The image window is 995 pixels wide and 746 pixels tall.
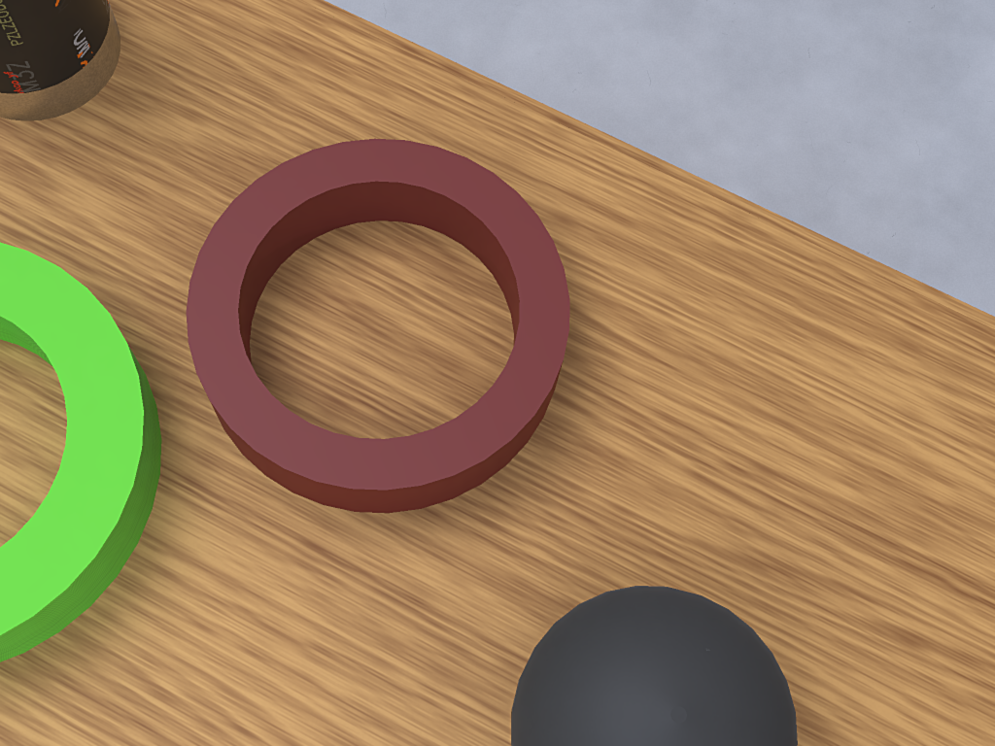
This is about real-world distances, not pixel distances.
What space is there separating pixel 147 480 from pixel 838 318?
20.3 cm

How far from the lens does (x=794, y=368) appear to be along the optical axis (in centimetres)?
36.9

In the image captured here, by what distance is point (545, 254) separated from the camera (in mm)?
351

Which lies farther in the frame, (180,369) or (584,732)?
(180,369)

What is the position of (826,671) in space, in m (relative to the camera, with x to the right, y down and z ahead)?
(0.088, 0.080, 0.339)

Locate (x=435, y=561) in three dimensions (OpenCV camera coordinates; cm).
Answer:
(-1.7, 5.1, 34.4)

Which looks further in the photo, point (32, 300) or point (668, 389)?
point (668, 389)

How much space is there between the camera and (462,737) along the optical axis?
32.8 centimetres

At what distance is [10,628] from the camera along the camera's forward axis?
0.31 meters

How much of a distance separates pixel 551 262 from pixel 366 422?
0.07 m

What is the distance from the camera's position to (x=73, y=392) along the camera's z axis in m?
0.33

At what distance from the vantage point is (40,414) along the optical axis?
0.35 m

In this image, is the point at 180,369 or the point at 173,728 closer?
the point at 173,728

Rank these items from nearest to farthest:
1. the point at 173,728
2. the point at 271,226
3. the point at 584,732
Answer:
the point at 584,732 → the point at 173,728 → the point at 271,226

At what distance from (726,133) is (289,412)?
1.642 feet

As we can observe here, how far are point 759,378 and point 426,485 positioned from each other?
0.11 metres

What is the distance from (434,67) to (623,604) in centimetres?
19.1

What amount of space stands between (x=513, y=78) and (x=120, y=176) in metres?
0.43

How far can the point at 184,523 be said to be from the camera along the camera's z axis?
0.34 meters

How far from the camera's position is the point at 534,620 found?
0.34m

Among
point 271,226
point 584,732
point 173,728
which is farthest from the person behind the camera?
point 271,226

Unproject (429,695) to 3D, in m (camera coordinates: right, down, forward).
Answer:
(-0.018, 0.084, 0.331)

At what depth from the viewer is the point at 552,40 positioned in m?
0.78
